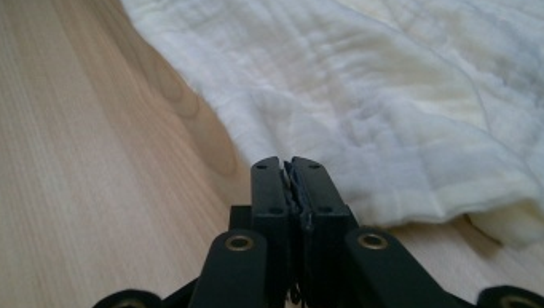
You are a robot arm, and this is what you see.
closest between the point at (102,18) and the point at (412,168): the point at (412,168)
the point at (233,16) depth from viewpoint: 184 mm
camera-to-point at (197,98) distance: 167 mm
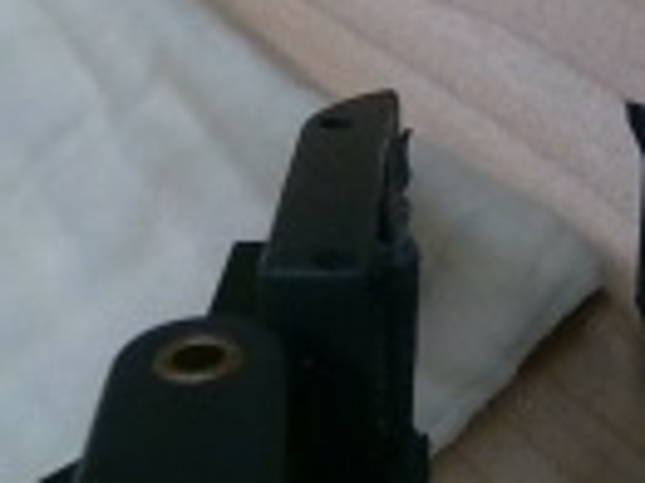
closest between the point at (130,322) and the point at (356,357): the point at (356,357)
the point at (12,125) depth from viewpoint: 135 mm
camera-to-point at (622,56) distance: 126 mm
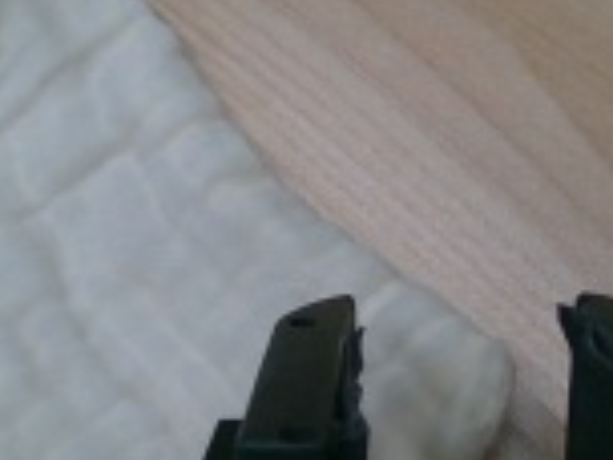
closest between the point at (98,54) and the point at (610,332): the point at (610,332)
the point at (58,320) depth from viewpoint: 134 mm
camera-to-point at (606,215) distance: 129 mm
